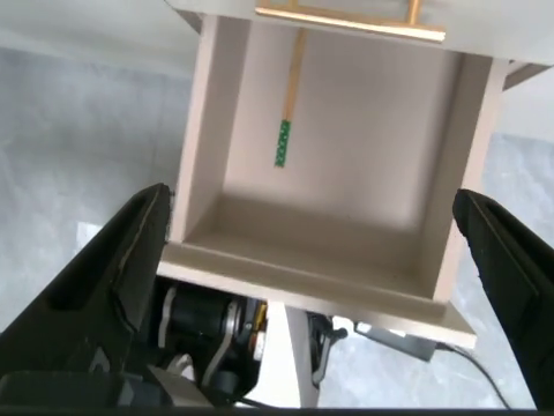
- Tell me the distance from the viewpoint to the surface at (x=239, y=183). No need to be exact.
- 61 centimetres
- How long would a straight line from the surface at (x=431, y=155) to the surface at (x=21, y=80) be? No need to be exact.
- 110 centimetres
- what's the real distance the surface at (x=239, y=183) to the surface at (x=429, y=277)
No need to be exact.
- 31 centimetres
